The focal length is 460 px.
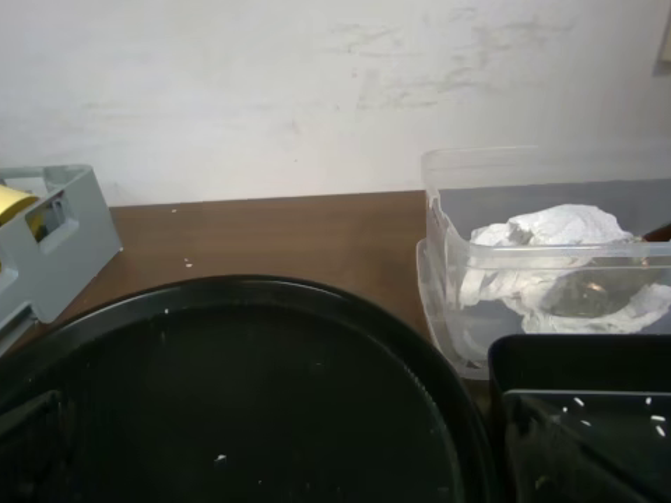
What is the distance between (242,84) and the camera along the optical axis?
1.829ft

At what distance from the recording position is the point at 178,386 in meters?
0.33

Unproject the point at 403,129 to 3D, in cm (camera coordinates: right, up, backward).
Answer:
(8.4, 15.5, -58.5)

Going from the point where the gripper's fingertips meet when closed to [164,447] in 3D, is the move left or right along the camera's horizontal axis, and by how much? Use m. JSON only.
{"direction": "left", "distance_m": 0.100}

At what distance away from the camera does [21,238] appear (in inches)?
14.58

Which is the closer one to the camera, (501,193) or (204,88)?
(501,193)

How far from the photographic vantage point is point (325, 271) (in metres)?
0.46

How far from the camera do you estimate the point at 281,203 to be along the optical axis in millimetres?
612

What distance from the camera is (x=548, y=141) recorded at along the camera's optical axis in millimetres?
591

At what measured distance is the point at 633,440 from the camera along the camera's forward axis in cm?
28.0

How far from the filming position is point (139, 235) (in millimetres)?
555

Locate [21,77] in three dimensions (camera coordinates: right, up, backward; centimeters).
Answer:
(-41.4, 23.0, -55.4)

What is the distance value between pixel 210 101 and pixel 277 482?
467mm

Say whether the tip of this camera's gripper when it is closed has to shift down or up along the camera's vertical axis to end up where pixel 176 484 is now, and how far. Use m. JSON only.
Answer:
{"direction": "down", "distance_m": 0.104}

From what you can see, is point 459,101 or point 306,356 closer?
point 306,356

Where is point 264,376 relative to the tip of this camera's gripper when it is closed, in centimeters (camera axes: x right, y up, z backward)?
(-4.3, -5.8, -24.0)

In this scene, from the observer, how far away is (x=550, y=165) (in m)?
0.60

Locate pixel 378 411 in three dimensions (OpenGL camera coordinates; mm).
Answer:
(27, -105, -303)

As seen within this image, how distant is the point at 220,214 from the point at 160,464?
1.232 ft

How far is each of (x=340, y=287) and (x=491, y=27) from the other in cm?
34.4

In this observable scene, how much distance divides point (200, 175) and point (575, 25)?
1.581ft

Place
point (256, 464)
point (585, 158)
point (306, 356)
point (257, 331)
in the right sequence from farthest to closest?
point (585, 158) → point (257, 331) → point (306, 356) → point (256, 464)

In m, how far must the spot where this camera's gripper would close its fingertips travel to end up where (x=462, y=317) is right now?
0.24

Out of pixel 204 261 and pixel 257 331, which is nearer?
pixel 257 331

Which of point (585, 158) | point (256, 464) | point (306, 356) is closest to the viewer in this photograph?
point (256, 464)

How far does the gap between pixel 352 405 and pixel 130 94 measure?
48.8 cm

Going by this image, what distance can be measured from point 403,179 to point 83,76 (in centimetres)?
44.0
